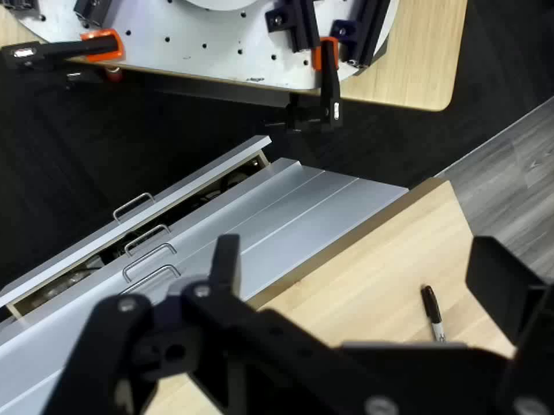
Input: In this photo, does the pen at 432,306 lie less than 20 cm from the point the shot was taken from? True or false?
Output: false
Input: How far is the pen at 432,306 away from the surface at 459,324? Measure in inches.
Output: 2.3 in
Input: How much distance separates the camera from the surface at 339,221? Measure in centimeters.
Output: 57.7 cm
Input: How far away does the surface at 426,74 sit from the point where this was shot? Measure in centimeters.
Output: 56.0 cm
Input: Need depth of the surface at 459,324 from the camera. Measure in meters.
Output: 0.552 m
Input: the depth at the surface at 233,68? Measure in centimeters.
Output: 46.2 cm
